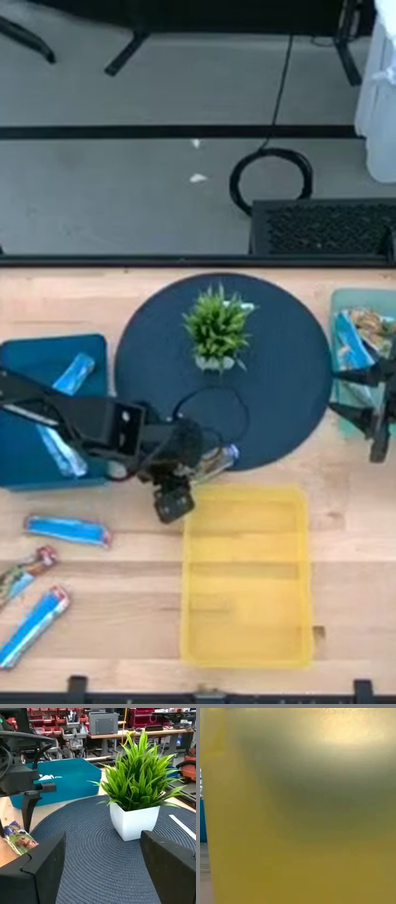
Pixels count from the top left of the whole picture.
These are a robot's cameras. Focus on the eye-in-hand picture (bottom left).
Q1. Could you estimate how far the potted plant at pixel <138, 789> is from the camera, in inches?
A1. 10.3 in from the camera.

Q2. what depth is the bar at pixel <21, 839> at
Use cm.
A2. Approximately 29.8 cm.

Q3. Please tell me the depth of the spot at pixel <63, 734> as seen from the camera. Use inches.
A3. I'd estimate 80.1 in.

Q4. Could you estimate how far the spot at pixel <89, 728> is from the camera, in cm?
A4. Maybe 215.2 cm.

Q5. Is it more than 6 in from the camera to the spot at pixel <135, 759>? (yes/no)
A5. Yes

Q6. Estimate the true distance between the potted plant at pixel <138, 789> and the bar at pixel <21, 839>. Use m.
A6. About 0.211 m apart.

